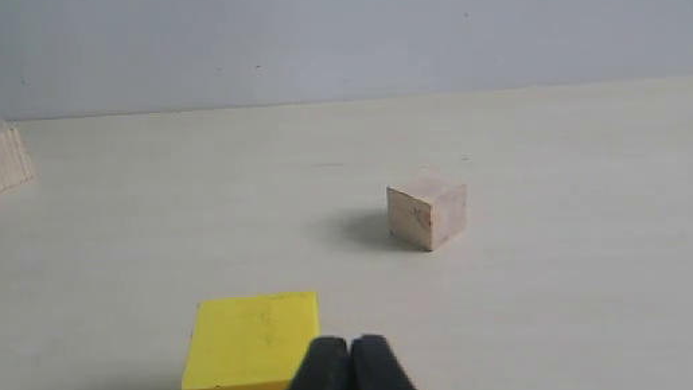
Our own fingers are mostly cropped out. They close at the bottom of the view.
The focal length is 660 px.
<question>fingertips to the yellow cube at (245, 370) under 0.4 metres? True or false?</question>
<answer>true</answer>
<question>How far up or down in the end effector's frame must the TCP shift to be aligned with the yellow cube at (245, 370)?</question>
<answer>down 0.099 metres</answer>
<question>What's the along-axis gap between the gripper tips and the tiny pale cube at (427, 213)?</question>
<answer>0.308 metres</answer>
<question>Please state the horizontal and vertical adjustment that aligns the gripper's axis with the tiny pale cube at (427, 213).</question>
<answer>right 0.060 metres / down 0.087 metres</answer>
